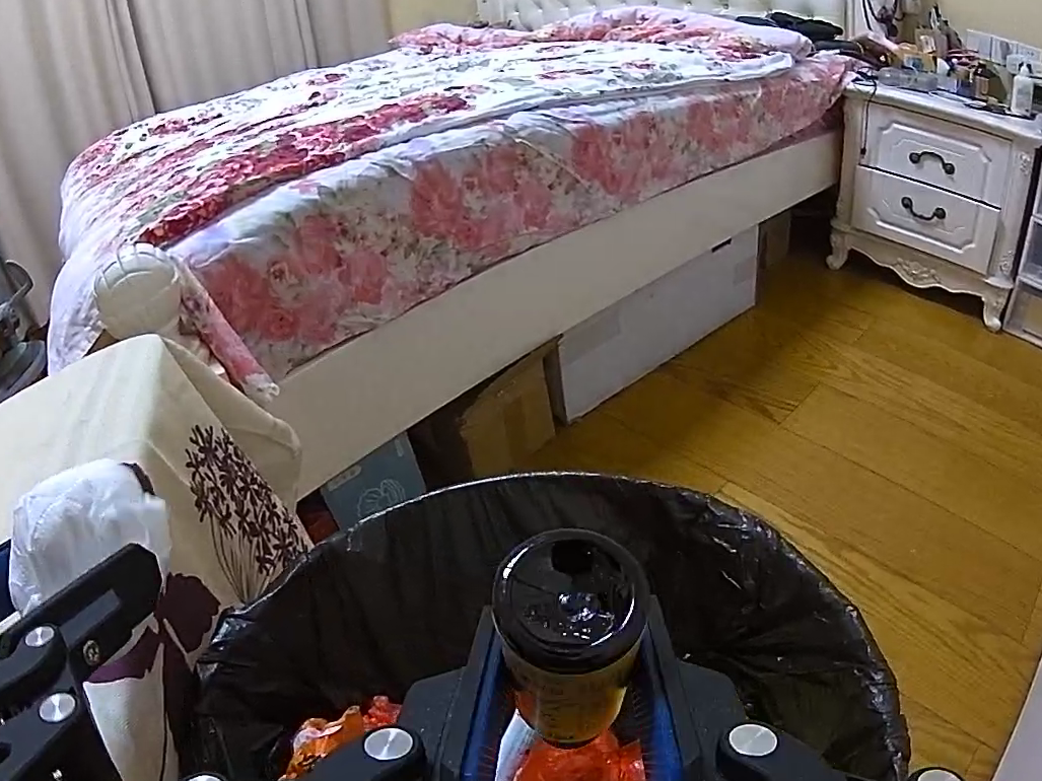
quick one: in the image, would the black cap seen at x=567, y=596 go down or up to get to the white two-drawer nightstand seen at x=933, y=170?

Up

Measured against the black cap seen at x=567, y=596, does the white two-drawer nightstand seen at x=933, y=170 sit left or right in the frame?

Right

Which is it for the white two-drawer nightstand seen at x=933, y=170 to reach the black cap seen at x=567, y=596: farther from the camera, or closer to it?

Closer

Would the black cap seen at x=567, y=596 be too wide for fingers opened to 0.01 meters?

Yes

